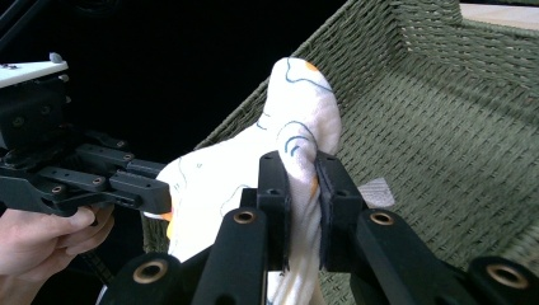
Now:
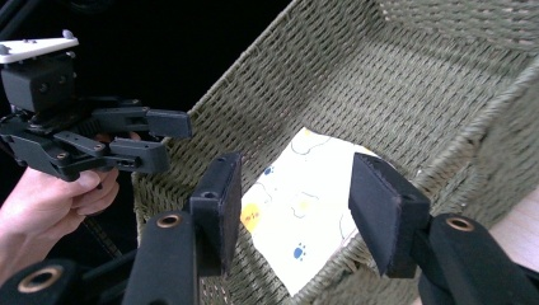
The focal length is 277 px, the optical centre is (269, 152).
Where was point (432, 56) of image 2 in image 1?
[459, 96]
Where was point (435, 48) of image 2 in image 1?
[462, 88]
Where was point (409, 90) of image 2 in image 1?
[435, 131]
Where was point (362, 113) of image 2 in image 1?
[384, 151]
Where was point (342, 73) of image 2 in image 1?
[361, 102]
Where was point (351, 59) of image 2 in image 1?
[370, 88]
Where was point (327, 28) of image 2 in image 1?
[349, 58]
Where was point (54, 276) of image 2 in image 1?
on the gripper
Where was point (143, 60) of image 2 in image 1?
[147, 66]
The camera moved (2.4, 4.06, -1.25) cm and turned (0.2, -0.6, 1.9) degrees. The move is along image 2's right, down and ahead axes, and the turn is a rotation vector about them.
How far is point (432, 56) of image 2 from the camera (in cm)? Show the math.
Same point in image 1: (459, 96)
Lens distortion: small
Without the rotation = (459, 96) rotated by (-0.2, 0.6, -1.9) degrees = (461, 90)
Parallax in y = 90 - 56 = 34 px
Pixels from centre = 90 - 152 = -62 px
Depth = (focal length * move down - pixels from centre * move ahead) / parallax = (277 * 4.06 - (-62) * (-1.25)) / 34 = (1124.62 - 77.5) / 34 = 1047.12 / 34 = 30.8 cm
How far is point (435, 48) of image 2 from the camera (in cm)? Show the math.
Same point in image 1: (462, 88)
Lens distortion: small
Without the rotation = (462, 88) rotated by (-0.2, 0.6, -1.9) degrees = (464, 82)
Parallax in y = 82 - 48 = 34 px
Pixels from centre = 82 - 152 = -70 px
Depth = (focal length * move down - pixels from centre * move ahead) / parallax = (277 * 4.06 - (-70) * (-1.25)) / 34 = (1124.62 - 87.5) / 34 = 1037.12 / 34 = 30.5 cm
